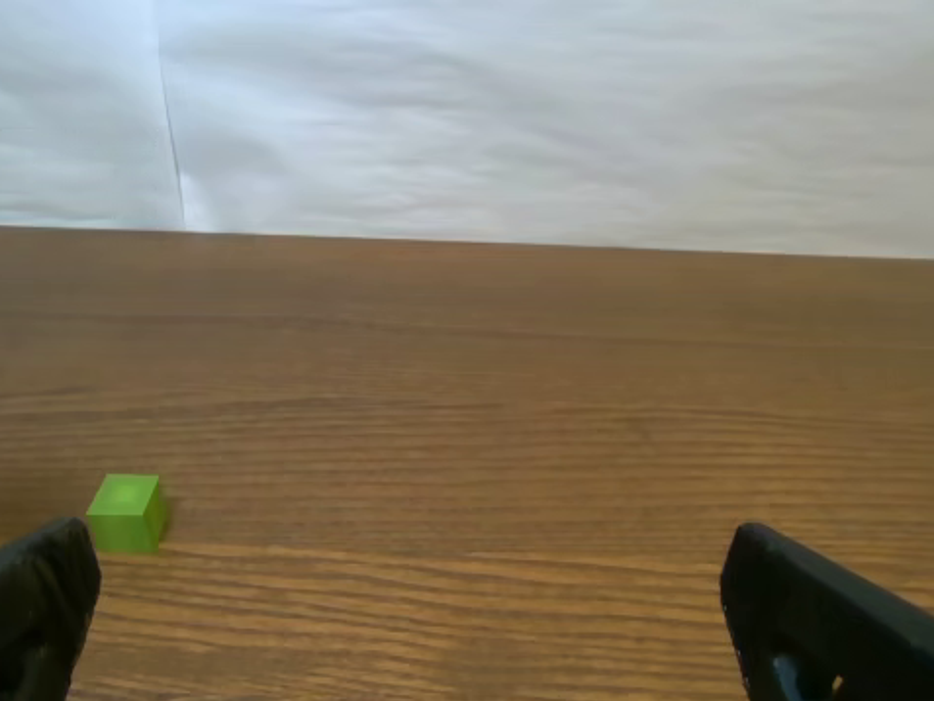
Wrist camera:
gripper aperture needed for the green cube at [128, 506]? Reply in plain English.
Best guess: 35 mm.

